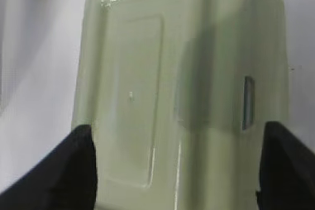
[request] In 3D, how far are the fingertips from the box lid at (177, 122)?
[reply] 0.029 m
